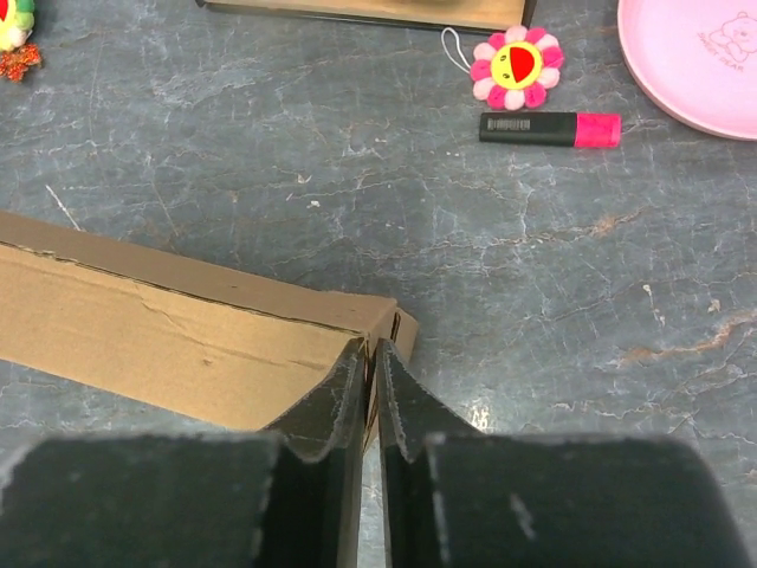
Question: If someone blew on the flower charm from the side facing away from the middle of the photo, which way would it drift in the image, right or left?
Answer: left

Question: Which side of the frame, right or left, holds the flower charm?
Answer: right

